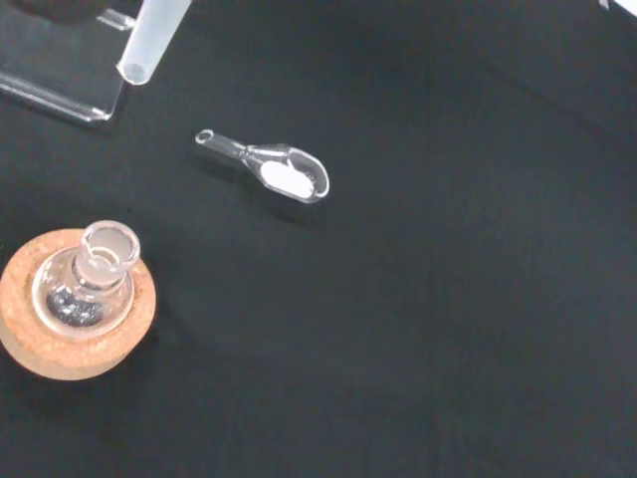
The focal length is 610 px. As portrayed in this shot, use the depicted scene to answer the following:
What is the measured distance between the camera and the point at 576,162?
0.705 m

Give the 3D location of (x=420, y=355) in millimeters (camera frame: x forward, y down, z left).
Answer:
(466, 88, -76)

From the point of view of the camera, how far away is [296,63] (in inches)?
20.97

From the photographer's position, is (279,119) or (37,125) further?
(279,119)

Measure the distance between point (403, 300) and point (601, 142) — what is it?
42.5 centimetres

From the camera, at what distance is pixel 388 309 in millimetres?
469

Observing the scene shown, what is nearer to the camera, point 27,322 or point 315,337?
point 27,322

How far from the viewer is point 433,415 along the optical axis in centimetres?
44.8

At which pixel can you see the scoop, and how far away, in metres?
[274, 169], 0.455 metres

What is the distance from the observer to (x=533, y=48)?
0.768 m

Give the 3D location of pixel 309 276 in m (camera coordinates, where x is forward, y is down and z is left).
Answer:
(0.444, 0.027, 0.009)

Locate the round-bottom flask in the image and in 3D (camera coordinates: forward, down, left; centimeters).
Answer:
[85, 284], at (29.8, 2.2, 11.5)

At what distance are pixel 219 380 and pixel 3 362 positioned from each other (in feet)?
0.390

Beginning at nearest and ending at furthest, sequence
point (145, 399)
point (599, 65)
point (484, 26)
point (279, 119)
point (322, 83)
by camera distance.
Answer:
point (145, 399) → point (279, 119) → point (322, 83) → point (484, 26) → point (599, 65)

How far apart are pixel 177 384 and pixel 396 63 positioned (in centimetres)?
39.5

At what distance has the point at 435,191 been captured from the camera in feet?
1.825

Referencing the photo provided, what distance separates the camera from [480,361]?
49.5 centimetres

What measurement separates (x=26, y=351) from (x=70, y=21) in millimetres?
244

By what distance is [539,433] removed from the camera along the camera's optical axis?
1.625 ft
